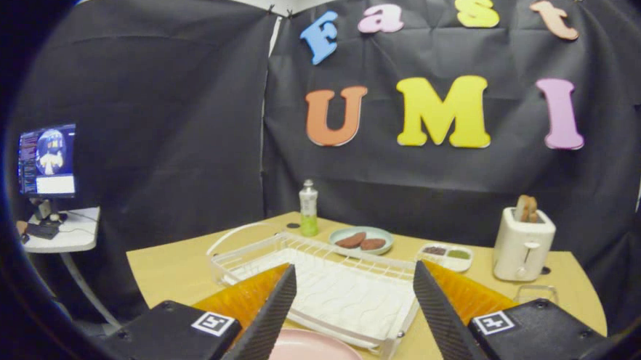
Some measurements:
Can you tell if the spot at pixel (259, 162) is more than 300 centimeters away from the camera?
no
How far does the camera sit from the spot at pixel (416, 188)?
84.3 centimeters
From where this photo was taken, how far away is the spot at pixel (167, 162)?
91.5 centimeters
So how far away from us is the spot at pixel (280, 252) in this picture?
63.6 centimeters
